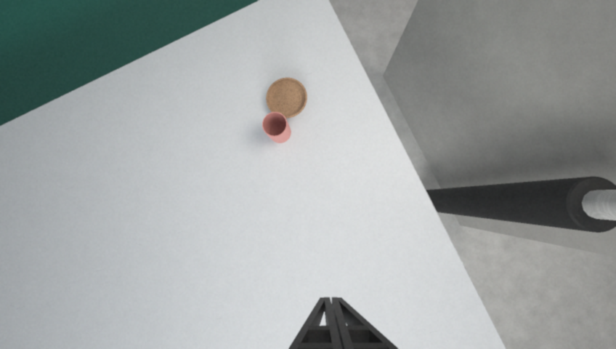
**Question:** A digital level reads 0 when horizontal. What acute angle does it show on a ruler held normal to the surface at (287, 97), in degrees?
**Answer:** Roughly 90°

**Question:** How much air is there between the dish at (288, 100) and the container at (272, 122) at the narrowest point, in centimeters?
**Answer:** Roughly 0.4 cm

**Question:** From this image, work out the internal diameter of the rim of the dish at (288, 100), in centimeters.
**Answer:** Roughly 6.8 cm

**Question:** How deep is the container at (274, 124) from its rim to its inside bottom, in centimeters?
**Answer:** Roughly 5.4 cm

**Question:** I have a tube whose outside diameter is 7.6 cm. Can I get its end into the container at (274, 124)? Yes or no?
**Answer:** No

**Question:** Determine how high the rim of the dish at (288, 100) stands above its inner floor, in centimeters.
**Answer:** Roughly 0.9 cm

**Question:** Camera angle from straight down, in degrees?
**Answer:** Roughly 6°

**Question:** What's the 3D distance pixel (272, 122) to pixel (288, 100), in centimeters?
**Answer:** Roughly 5.3 cm

